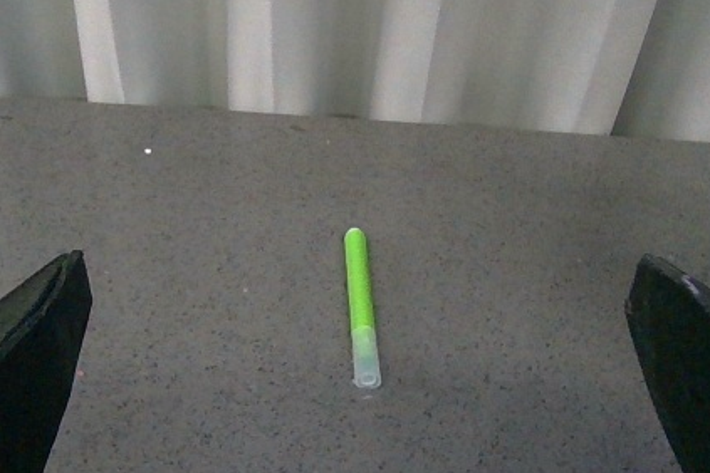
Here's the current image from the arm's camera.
Prompt: remaining TCP advance to the green pen? (Unit: mm) Roughly is fine. Answer in a sentence.
Response: The remaining forward travel before the fingers are even with the green pen is 255 millimetres.

Prompt: Relative to the gripper, how far over to the left or right is the green pen? (Unit: mm) Roughly is fine. Answer in a sentence.
Response: The left/right displacement of the green pen relative to the tool tip is 38 millimetres right.

Prompt: how much up/down does the arm need to go, in the gripper's own frame, to face the green pen straight on
(Unit: mm) Roughly is fine. Answer in a sentence.
Response: Measured in the wrist cam image, the green pen's vertical distance from the end effector's aim line is 250 millimetres down.

